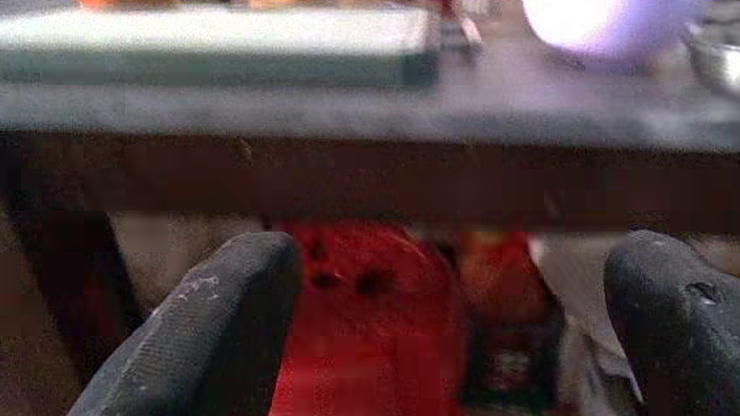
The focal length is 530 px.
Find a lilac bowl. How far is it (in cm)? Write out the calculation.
Pixel: (605, 9)
Edges: (524, 7), (699, 13)
Size in the image = sqrt((699 - 524)^2 + (13 - 7)^2) = 175 px
Actual size ≈ 12.1 cm
Depth = focal length * actual size / size in the image = 530 * 12.1 / 175 = 36.6 cm
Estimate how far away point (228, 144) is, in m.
0.31
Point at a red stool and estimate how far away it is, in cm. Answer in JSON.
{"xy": [370, 374], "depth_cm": 50.5}
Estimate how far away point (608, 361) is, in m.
0.81
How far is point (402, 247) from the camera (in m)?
0.70
